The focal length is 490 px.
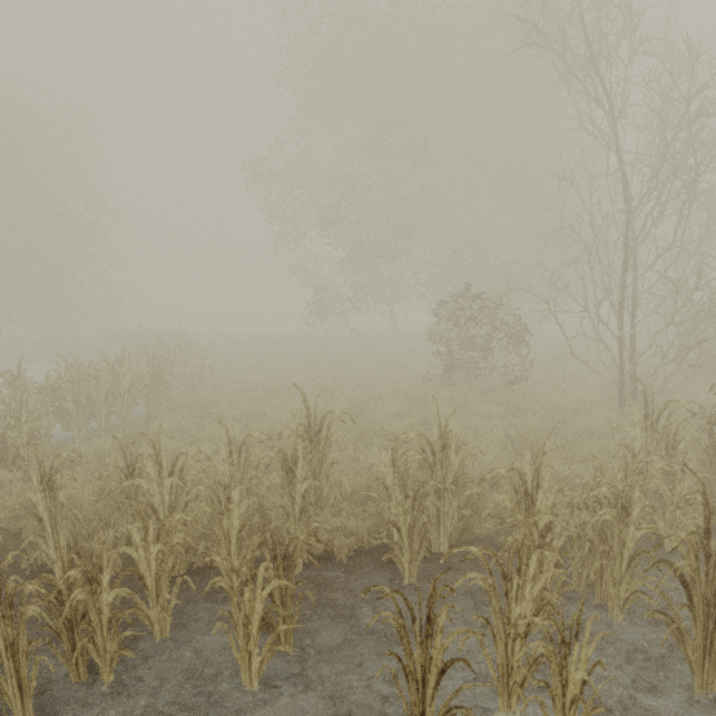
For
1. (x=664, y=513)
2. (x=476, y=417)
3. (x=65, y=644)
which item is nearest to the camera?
(x=65, y=644)

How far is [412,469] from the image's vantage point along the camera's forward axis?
20.2 ft

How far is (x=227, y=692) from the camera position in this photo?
407 centimetres

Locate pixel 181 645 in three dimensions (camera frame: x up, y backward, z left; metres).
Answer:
(-2.79, -4.59, 1.72)

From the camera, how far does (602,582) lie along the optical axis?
17.4ft

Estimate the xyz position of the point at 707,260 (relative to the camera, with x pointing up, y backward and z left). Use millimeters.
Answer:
(3151, -17245, -11213)

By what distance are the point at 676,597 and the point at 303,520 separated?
4080mm

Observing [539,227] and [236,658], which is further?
[539,227]

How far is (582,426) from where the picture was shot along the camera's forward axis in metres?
9.75

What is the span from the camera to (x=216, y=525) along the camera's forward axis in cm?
528

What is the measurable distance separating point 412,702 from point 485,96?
89.3ft

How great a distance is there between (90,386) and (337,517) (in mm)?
8376

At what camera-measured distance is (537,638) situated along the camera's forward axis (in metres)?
4.81

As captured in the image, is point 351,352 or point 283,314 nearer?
point 351,352

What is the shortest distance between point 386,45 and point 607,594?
72.6 ft

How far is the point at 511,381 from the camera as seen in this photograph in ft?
44.8

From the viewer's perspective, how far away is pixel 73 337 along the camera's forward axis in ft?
88.5

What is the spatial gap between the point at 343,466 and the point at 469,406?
538 cm

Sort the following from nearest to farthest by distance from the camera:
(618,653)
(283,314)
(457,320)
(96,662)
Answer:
(96,662) < (618,653) < (457,320) < (283,314)

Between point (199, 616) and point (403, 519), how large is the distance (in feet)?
7.86

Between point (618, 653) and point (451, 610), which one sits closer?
point (618, 653)

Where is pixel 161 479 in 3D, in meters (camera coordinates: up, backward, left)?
(-1.41, -5.50, 2.29)

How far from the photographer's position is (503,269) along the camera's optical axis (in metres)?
24.9
